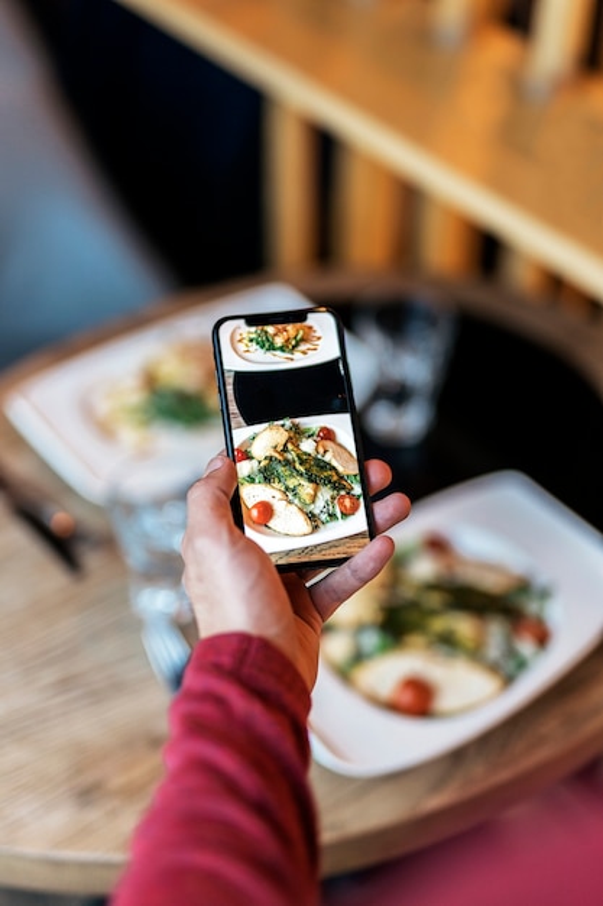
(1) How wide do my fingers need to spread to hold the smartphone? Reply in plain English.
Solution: I'd say 7 centimeters.
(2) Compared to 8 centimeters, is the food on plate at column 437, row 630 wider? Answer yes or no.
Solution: yes
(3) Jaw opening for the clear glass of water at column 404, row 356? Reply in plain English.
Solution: Around 7 centimeters, I'd say.
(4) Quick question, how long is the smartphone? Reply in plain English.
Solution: That's around 14 centimeters.
